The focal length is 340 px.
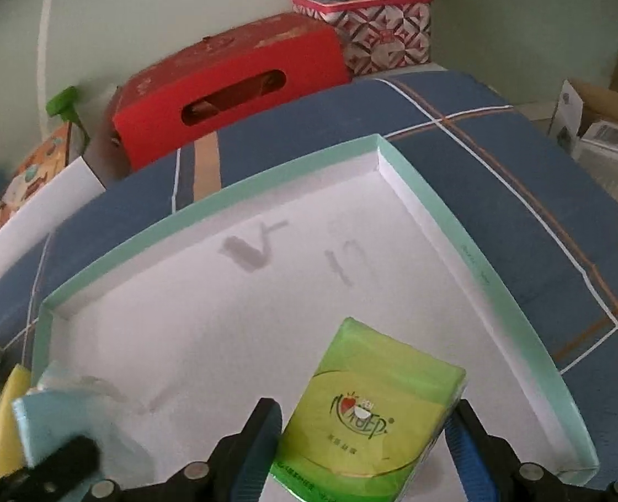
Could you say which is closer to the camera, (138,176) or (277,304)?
(277,304)

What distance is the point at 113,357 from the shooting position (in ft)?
0.65

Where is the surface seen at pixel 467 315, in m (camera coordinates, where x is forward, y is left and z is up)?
(0.160, -0.082, -0.032)

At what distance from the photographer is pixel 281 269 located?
0.676ft

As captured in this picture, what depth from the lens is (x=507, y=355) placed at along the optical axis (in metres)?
0.14

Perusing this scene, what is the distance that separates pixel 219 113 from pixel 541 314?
17.58 inches

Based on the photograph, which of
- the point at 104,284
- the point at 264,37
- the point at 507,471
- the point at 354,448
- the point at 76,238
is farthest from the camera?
the point at 264,37

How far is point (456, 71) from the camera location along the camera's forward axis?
1.142 feet

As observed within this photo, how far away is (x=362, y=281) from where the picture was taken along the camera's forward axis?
0.618 feet

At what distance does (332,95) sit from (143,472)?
1.218 feet

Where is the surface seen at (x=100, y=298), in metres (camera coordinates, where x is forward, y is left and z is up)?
(0.235, 0.170, -0.029)

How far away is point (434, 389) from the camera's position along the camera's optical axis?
0.298 ft

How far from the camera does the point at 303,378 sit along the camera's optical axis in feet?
0.53

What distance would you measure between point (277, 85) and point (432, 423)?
468 mm

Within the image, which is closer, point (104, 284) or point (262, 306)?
point (262, 306)

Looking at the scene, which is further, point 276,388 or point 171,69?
point 171,69

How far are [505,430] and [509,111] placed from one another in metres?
0.29

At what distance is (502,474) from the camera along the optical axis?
0.195 feet

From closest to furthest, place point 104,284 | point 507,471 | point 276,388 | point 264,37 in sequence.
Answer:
point 507,471
point 276,388
point 104,284
point 264,37

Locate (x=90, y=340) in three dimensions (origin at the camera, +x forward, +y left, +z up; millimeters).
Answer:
(214, 170, -57)

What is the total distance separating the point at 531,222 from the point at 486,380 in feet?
0.37

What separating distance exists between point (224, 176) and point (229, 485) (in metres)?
0.26

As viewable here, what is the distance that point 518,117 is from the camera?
265 mm
